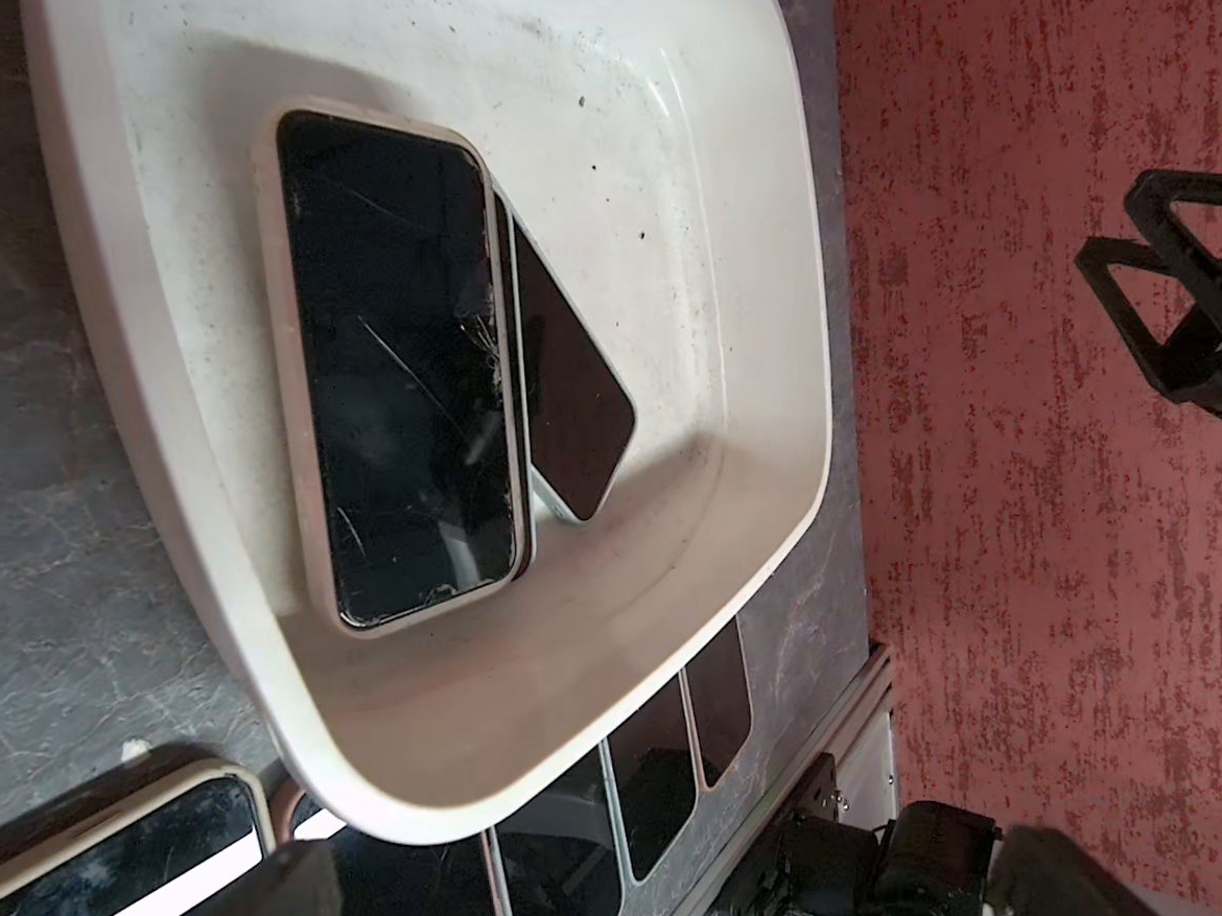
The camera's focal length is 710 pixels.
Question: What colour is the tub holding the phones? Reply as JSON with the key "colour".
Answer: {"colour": "white"}

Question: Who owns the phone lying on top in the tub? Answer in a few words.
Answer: Can't tell from the photo.

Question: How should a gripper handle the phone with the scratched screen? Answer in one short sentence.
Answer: Grip it gently by its side edges and avoid pressing on the damaged screen.

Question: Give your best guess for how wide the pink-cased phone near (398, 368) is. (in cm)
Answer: 8.4cm.

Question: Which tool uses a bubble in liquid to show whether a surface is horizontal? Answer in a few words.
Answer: A spirit level

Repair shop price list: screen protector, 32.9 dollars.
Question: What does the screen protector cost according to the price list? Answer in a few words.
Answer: 32.9 dollars

